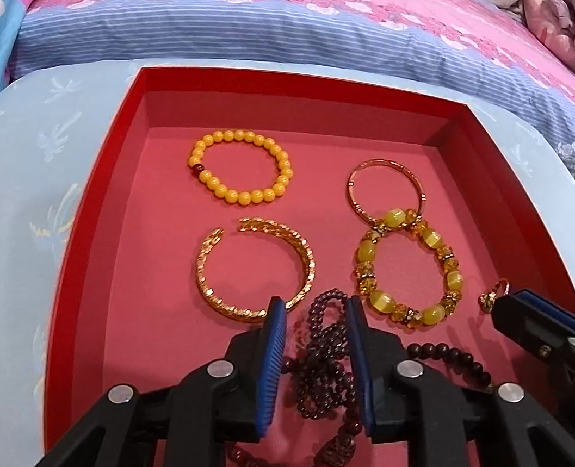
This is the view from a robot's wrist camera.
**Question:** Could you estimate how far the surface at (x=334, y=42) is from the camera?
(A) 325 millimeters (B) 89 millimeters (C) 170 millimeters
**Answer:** A

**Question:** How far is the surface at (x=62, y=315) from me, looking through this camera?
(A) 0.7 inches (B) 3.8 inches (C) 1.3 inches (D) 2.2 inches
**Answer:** B

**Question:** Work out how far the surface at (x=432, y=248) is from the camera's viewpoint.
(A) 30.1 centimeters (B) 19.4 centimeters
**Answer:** B

